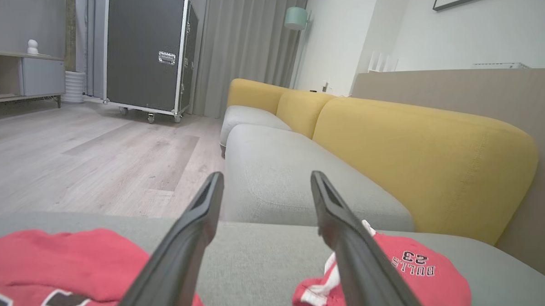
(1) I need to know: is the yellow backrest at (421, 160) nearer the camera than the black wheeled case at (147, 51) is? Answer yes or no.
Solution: yes
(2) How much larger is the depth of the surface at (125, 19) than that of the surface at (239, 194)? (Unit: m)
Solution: 1.340 m
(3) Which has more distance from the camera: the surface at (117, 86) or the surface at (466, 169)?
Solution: the surface at (117, 86)
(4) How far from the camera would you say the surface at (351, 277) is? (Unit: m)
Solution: 0.064 m
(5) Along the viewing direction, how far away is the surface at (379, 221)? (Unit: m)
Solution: 0.650 m
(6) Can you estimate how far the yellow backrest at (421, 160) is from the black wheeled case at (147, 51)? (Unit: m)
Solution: 2.394 m
